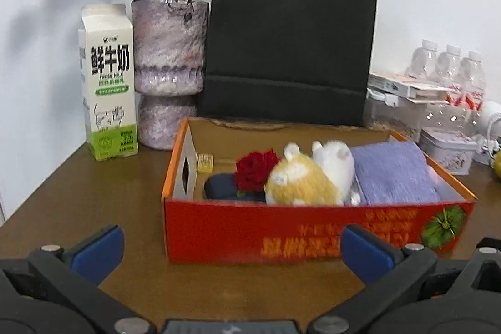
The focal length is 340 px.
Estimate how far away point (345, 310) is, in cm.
6.5
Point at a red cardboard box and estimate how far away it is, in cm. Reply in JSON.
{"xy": [205, 231], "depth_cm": 28.8}
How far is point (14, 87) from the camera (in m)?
0.638
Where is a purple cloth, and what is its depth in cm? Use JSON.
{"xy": [392, 171], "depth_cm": 37.4}
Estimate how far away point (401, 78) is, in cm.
52.8
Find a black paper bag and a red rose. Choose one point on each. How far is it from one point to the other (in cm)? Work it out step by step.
Black paper bag: at (291, 23), depth: about 48.2 cm
Red rose: at (253, 167), depth: about 37.0 cm
Offset across the image: about 21.6 cm
Depth offset = 48.2 - 37.0 = 11.2 cm
Total distance = sqrt(offset across the image^2 + depth offset^2) = sqrt(21.6^2 + 11.2^2) = 24.3 cm
